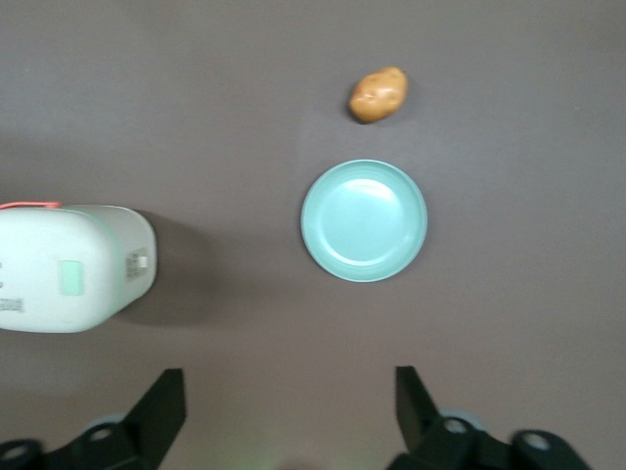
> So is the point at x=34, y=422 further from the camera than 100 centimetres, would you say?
No
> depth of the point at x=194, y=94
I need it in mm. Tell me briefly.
Measured from the camera, the point at x=194, y=94 is 610 millimetres away.
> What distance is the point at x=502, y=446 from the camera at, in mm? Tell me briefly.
Along the camera's viewing axis, the point at x=502, y=446 is 96 millimetres out.
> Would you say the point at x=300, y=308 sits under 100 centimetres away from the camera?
Yes
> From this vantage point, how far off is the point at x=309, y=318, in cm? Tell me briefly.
The point at x=309, y=318 lies at roughly 65.6 centimetres from the camera.
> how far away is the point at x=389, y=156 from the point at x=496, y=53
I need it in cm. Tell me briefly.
The point at x=389, y=156 lies at a distance from the point at x=496, y=53 of about 23.1 centimetres.
